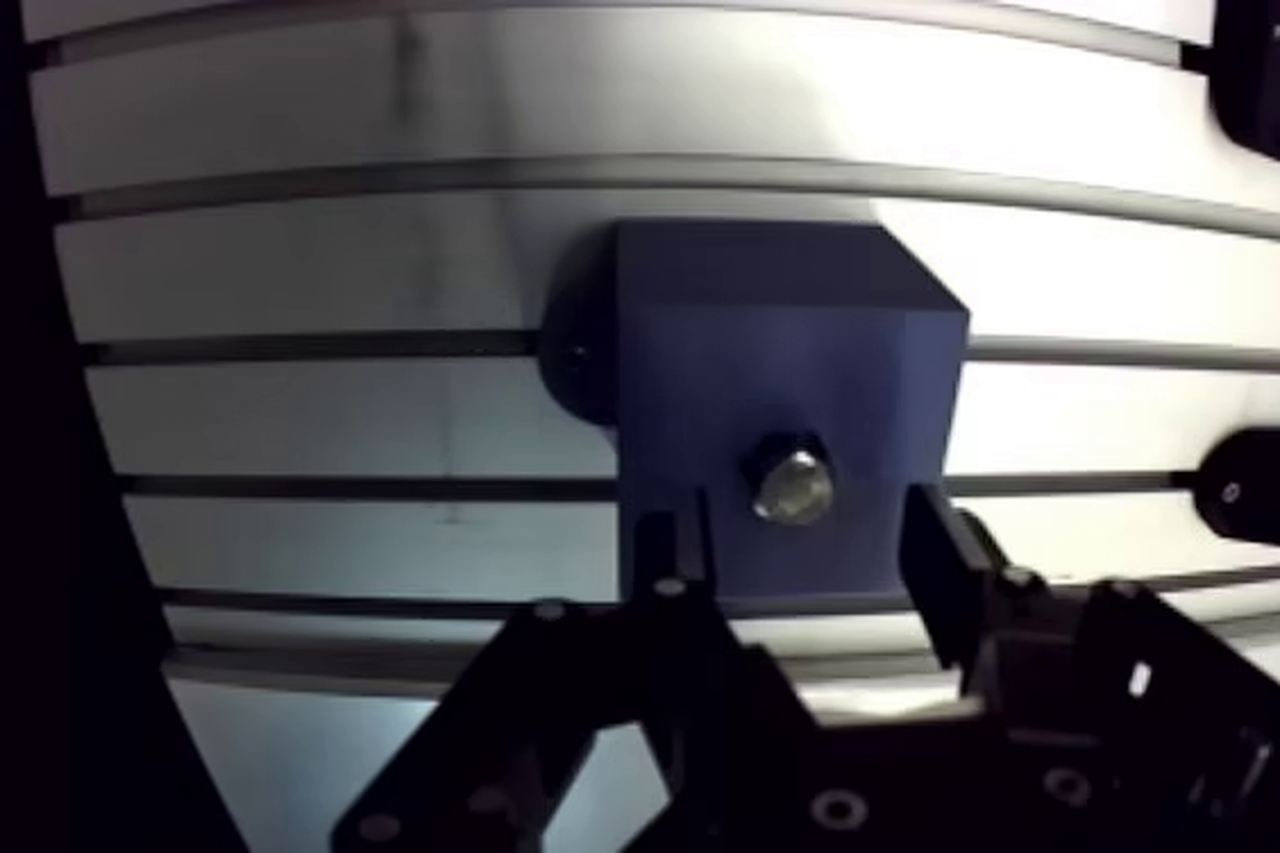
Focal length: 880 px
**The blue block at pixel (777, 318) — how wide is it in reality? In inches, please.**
2.8 inches

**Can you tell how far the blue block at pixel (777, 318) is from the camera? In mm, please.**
171 millimetres

